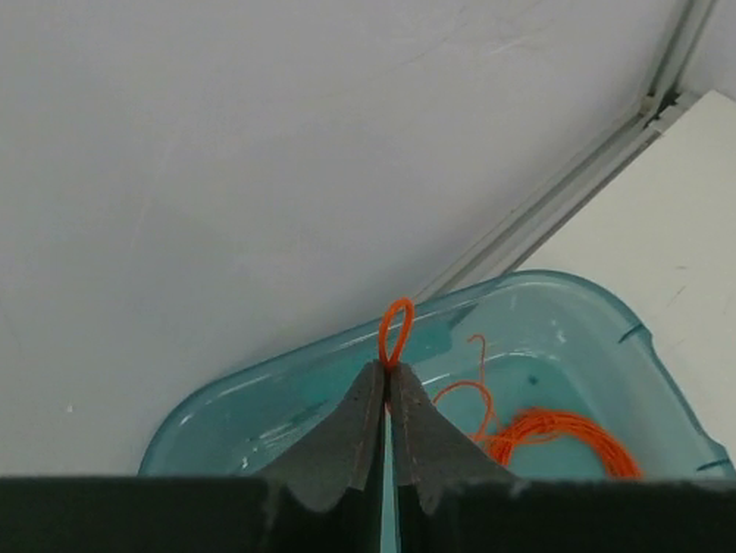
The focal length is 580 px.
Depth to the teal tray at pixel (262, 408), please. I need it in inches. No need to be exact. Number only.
17

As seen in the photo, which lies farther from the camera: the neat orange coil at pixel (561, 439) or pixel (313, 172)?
neat orange coil at pixel (561, 439)

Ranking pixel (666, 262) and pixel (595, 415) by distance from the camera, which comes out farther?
pixel (666, 262)

